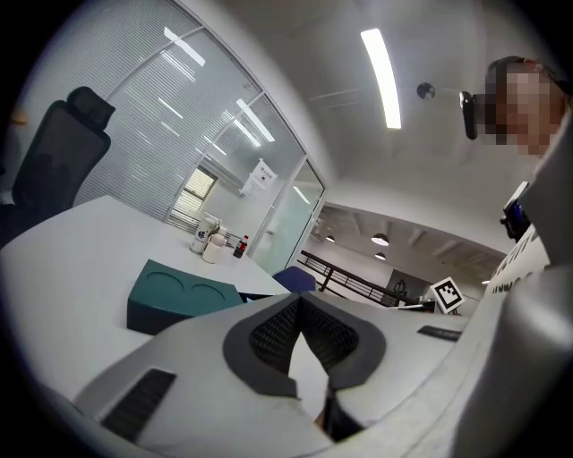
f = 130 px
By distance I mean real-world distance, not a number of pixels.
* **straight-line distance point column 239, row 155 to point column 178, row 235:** 4 ft
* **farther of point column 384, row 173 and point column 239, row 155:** point column 384, row 173
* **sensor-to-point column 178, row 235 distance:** 2 ft
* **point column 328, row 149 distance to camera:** 8 ft
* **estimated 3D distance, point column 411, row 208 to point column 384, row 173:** 3 ft
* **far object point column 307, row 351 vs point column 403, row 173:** point column 403, row 173
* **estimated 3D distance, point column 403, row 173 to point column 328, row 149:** 5 ft
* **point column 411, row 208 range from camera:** 6 ft
